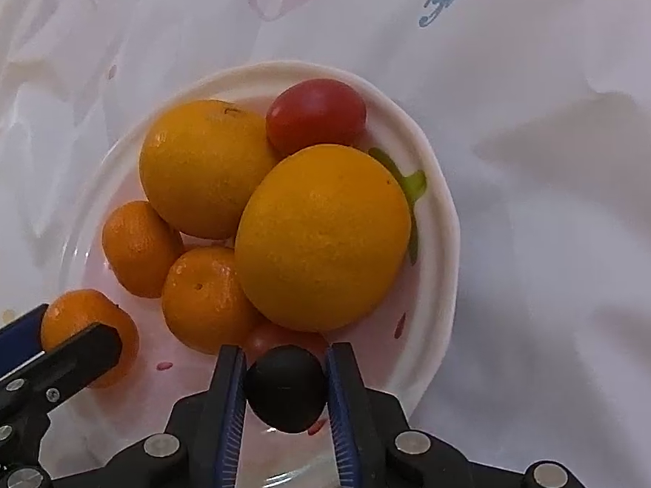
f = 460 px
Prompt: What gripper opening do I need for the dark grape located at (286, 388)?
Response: Roughly 23 mm.

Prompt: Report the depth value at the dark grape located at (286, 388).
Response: Roughly 109 mm.

